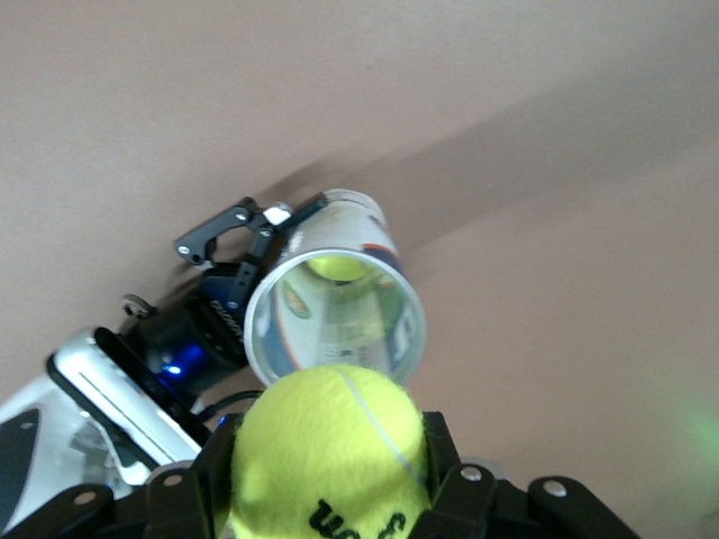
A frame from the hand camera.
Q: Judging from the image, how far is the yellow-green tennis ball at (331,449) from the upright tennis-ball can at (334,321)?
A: Looks like 15.0 centimeters.
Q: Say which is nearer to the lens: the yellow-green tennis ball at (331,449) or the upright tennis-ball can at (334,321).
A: Going with the yellow-green tennis ball.
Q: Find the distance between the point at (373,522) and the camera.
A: Roughly 11.1 centimeters from the viewpoint.
